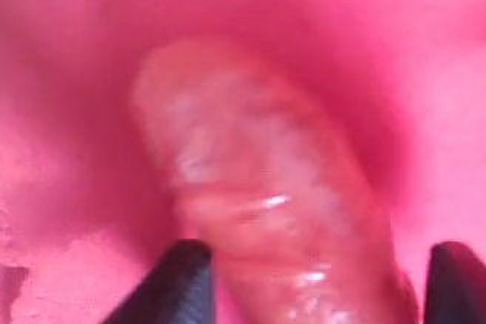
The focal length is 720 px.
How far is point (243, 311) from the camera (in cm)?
11.9
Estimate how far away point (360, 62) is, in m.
0.121
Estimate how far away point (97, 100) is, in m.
0.117
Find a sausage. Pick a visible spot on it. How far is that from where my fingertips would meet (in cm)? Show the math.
Where the fingertips would meet: at (325, 296), depth ≈ 12.0 cm
Sausage: at (277, 211), depth ≈ 11.0 cm
Forward = object depth - fingertip depth = 11.0 - 12.0 = -1.0 cm
Right of the fingertips ≈ -0.7 cm
Down from the fingertips ≈ -1.6 cm
Straight-line distance = √(forward² + right² + down²) = √((-1.0)² + (-0.7)² + (-1.6)²) = 2.0 cm
